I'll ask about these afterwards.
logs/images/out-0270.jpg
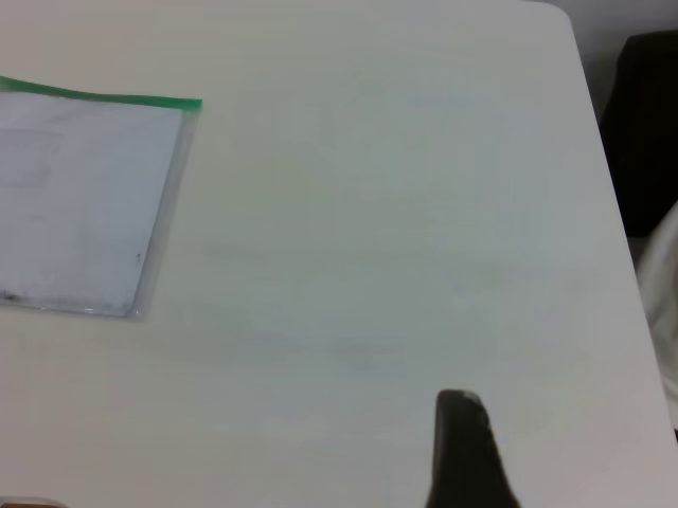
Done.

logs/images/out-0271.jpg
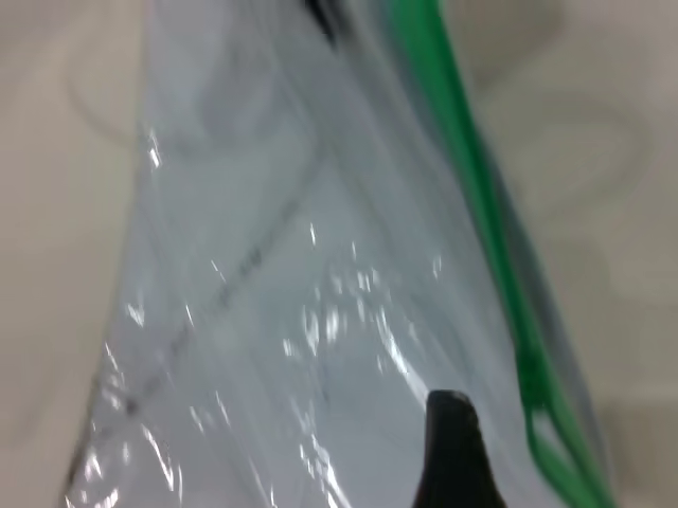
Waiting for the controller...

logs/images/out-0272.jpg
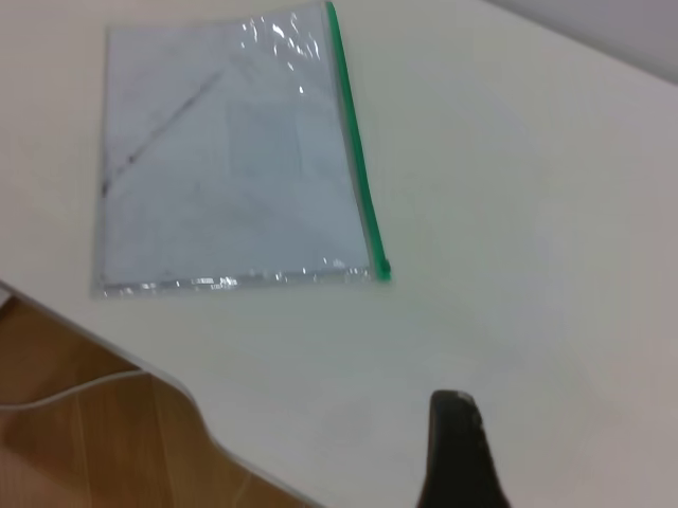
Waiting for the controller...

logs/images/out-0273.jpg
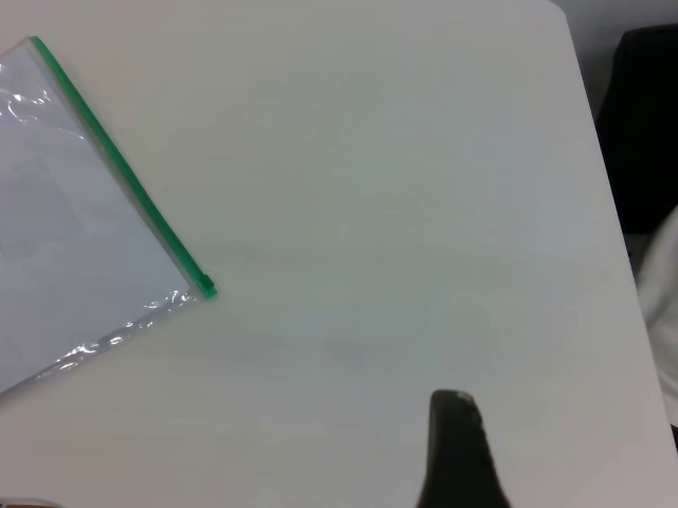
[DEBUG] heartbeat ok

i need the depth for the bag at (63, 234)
~0.539 metres.
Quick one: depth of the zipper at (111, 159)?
~0.582 metres.
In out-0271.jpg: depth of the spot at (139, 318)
~0.288 metres.
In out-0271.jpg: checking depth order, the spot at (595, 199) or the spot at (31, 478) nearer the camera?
The spot at (595, 199).
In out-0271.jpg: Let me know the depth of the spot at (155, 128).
~0.309 metres.
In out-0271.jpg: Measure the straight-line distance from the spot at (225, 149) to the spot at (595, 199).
~0.157 metres.
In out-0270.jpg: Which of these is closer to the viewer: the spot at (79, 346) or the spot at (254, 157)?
The spot at (79, 346).
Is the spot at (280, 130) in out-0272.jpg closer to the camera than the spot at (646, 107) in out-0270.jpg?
Yes.
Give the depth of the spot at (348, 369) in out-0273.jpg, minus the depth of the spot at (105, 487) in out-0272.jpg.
-0.724 metres.
